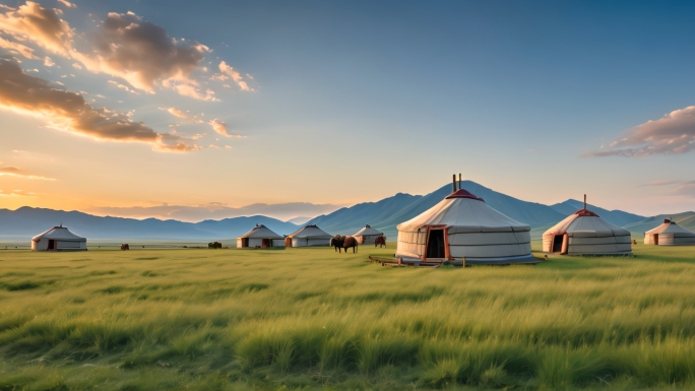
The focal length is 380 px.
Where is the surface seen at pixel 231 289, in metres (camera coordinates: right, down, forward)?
(-3.62, 2.94, 11.69)

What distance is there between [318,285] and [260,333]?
6.40 m

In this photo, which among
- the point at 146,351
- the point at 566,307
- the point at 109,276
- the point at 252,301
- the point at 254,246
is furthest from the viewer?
the point at 254,246

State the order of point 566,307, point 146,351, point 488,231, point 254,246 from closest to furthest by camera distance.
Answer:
1. point 146,351
2. point 566,307
3. point 488,231
4. point 254,246

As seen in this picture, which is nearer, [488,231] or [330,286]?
[330,286]

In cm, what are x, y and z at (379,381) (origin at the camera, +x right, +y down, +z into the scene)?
(40, 233, 470)

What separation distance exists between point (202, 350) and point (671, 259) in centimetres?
2770

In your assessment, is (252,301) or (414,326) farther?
(252,301)

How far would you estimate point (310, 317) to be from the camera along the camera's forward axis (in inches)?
267

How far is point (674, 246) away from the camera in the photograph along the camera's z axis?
41.8 meters

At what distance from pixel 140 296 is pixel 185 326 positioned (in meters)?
4.59

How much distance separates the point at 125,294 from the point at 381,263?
42.7 feet

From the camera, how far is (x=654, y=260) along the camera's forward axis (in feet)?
70.6

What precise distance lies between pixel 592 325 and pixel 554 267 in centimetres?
1253

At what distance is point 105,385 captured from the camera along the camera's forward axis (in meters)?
4.47

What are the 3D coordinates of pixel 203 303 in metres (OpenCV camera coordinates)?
(-3.58, 2.68, 9.34)

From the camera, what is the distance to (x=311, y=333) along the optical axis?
5.59 meters

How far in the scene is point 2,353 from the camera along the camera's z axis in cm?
593

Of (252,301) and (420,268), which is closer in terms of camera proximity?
(252,301)

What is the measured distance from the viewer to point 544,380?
14.7ft

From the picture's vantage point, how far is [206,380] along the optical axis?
461 centimetres

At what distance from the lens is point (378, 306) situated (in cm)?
823

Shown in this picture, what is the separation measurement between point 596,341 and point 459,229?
47.5 ft
